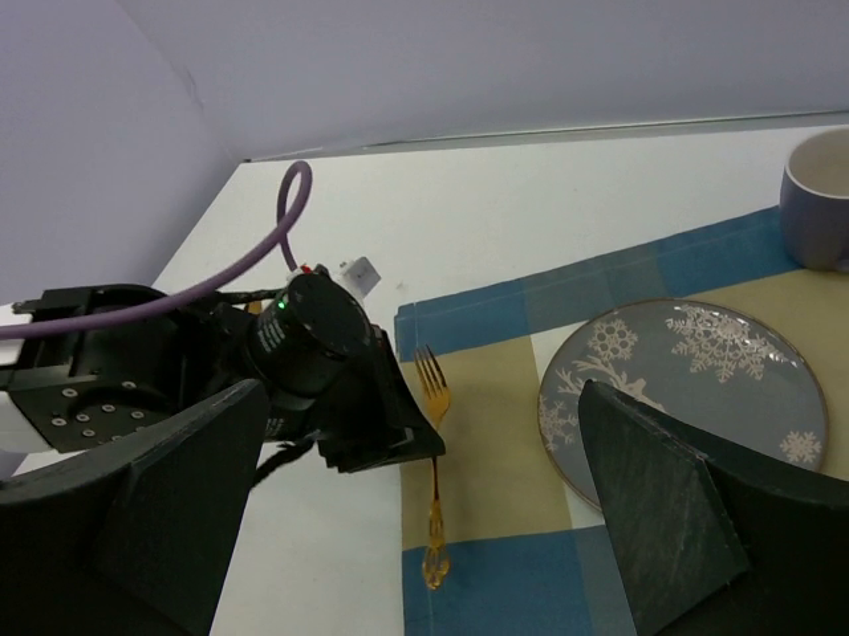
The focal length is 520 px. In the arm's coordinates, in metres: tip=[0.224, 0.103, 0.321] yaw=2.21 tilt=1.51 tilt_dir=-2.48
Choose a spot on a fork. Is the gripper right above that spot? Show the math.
Fork: pixel (434, 509)
Where the gripper would land: (580, 588)
Offset right in the picture ≈ -0.110 m
Offset up in the picture ≈ 0.067 m
Picture right, in the arm's axes = (cos(yaw), sin(yaw)) = (cos(2.21), sin(2.21)) = (-0.597, 0.803)
Picture up, in the arm's axes = (-sin(yaw), cos(yaw)) = (-0.803, -0.597)
Move = offset right · picture right + offset up · picture up = -0.110 · (-0.597, 0.803) + 0.067 · (-0.803, -0.597) = (0.012, -0.128) m
New position = tip + move = (0.224, 0.103) + (0.012, -0.128) = (0.236, -0.025) m
Length of the move = √(0.012² + (-0.128)²) = 0.129 m
Lined up (within 0.02 m)? 0.129 ≥ 0.02, so no
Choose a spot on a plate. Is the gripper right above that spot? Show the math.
Plate: pixel (690, 384)
Where the gripper would land: (580, 588)
Offset right in the picture ≈ 0.118 m
Offset up in the picture ≈ 0.147 m
Picture right, in the arm's axes = (cos(yaw), sin(yaw)) = (cos(2.21), sin(2.21)) = (-0.597, 0.803)
Picture up, in the arm's axes = (-sin(yaw), cos(yaw)) = (-0.803, -0.597)
Move = offset right · picture right + offset up · picture up = 0.118 · (-0.597, 0.803) + 0.147 · (-0.803, -0.597) = (-0.188, 0.007) m
New position = tip + move = (0.224, 0.103) + (-0.188, 0.007) = (0.036, 0.110) m
Length of the move = √((-0.188)² + 0.007²) = 0.188 m
Lined up (within 0.02 m)? 0.188 ≥ 0.02, so no
